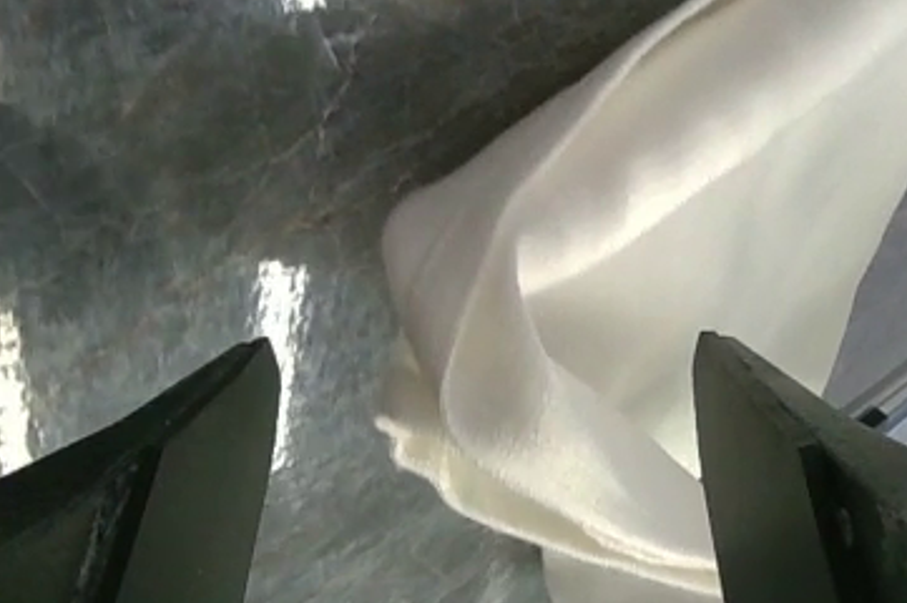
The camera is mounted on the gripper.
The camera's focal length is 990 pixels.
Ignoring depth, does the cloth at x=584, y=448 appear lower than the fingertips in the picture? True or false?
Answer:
True
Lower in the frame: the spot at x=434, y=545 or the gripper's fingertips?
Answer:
The spot at x=434, y=545
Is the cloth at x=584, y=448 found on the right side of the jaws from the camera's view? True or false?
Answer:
True
